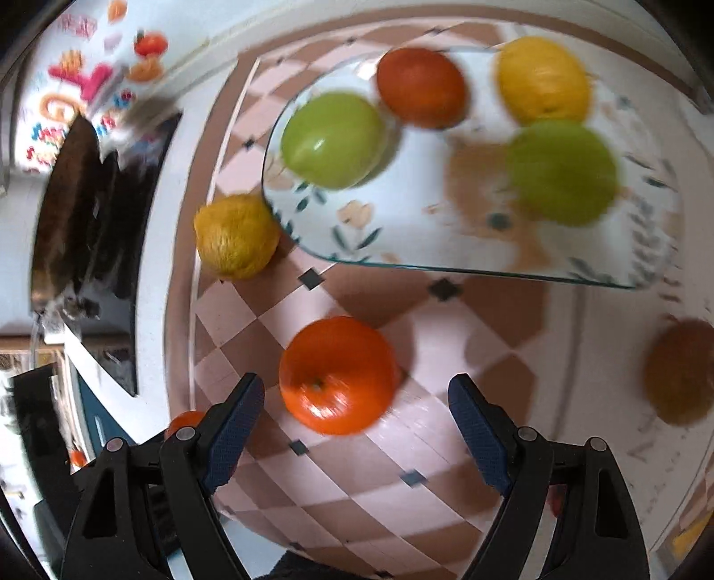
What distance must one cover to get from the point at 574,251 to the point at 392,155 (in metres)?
0.12

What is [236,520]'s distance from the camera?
0.20 metres

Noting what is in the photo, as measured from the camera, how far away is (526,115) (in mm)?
98

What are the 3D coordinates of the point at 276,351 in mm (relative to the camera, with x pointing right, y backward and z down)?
(-56, -187, 34)

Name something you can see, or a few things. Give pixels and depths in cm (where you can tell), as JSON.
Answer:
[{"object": "red-orange fruit", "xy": [422, 87], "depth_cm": 10.3}, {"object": "brown round fruit", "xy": [683, 370]}, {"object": "lemon", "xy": [237, 237], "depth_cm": 14.1}, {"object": "yellow fruit", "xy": [542, 85]}, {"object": "floral plate", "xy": [402, 223], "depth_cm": 14.9}]

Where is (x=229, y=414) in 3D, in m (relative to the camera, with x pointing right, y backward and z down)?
(-0.043, -0.083, 0.038)

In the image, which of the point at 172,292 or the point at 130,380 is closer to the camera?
the point at 172,292

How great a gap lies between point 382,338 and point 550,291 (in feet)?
0.33

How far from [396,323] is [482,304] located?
0.05 metres

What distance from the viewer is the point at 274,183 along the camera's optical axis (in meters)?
0.16

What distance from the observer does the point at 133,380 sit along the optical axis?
267 millimetres

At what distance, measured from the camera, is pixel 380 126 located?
0.399 ft

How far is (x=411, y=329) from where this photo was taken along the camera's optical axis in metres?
0.16

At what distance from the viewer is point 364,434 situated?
16.3 centimetres

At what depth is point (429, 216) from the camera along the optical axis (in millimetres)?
145

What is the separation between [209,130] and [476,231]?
293mm

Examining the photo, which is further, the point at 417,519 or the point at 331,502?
the point at 331,502

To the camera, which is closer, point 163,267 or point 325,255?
point 325,255
